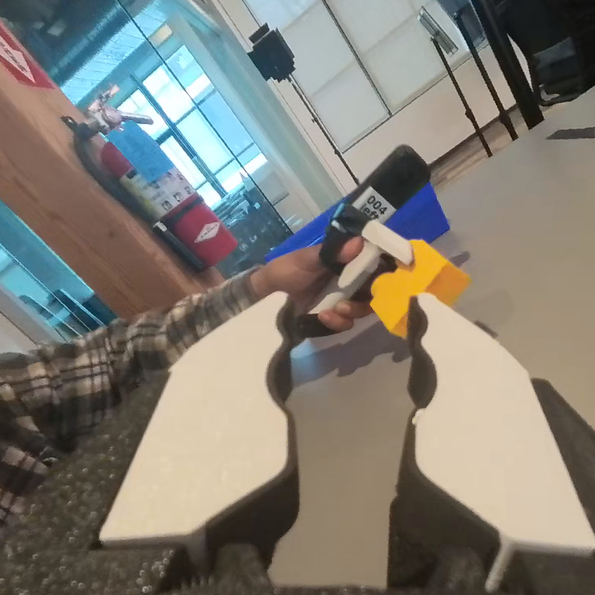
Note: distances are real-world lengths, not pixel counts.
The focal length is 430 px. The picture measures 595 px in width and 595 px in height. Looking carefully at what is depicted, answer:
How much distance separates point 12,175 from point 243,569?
101.2 centimetres

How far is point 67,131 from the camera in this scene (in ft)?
3.002

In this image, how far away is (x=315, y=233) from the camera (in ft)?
2.597

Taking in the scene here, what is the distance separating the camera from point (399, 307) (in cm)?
29.7

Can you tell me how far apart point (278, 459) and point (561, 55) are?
2718 mm

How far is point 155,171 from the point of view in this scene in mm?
891

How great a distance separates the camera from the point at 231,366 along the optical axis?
0.316ft

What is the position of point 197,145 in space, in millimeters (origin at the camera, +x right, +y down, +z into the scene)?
(-1041, -1638, 5040)

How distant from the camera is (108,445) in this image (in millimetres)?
79

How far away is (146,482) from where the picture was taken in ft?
0.232

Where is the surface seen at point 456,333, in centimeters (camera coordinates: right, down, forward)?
(4.0, 1.0, 10.2)

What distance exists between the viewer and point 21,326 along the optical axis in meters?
2.325

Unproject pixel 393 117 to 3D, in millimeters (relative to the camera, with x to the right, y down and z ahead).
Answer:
(1127, -1990, 4875)

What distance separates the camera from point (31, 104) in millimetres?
877
